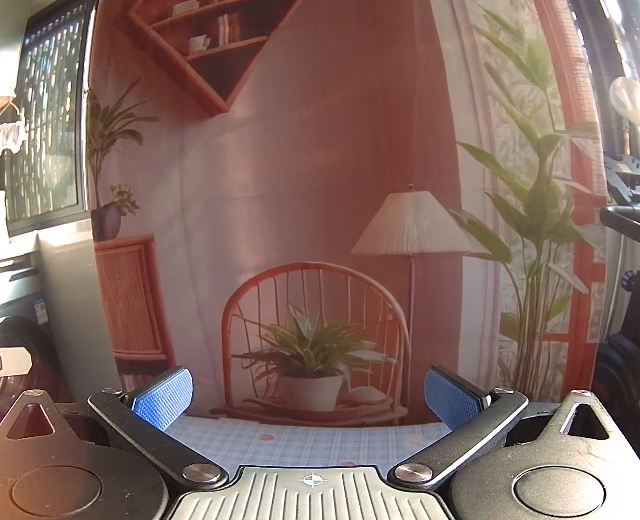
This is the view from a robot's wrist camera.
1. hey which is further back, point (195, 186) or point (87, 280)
point (87, 280)
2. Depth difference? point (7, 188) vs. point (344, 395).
roughly 654mm
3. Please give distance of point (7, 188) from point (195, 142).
roughly 1670mm
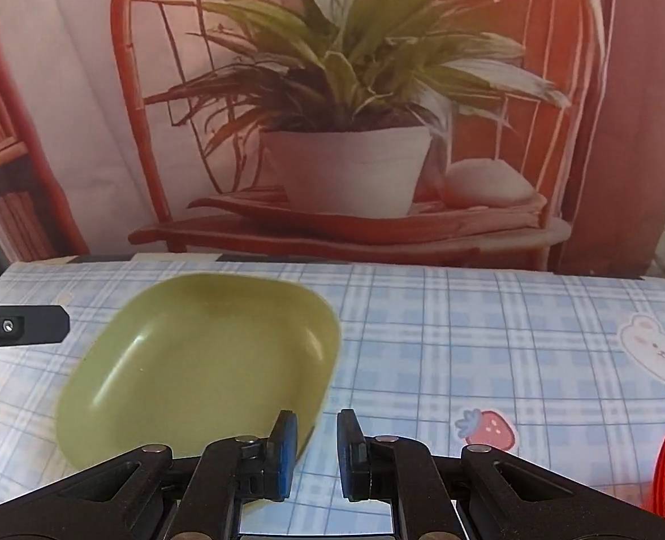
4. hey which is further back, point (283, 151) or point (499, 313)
point (283, 151)
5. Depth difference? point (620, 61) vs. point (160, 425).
roughly 70mm
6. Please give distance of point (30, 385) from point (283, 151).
roughly 290mm
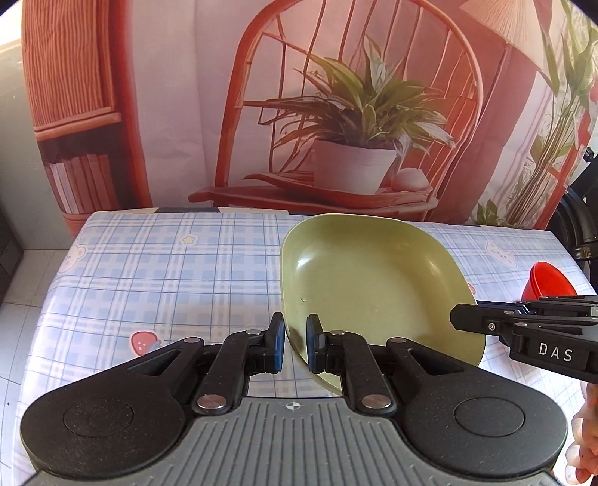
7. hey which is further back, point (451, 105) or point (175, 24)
point (451, 105)
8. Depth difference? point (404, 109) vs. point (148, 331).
roughly 123mm
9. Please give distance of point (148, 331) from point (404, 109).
roughly 406mm
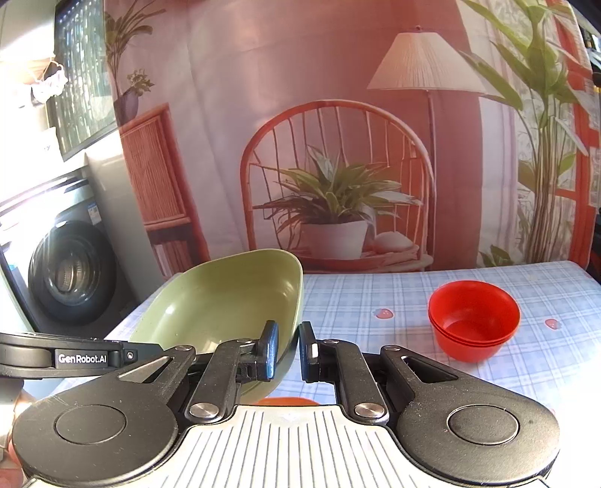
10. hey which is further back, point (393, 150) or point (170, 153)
point (170, 153)
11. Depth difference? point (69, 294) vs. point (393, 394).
roughly 988mm
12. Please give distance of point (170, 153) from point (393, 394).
roughly 697mm
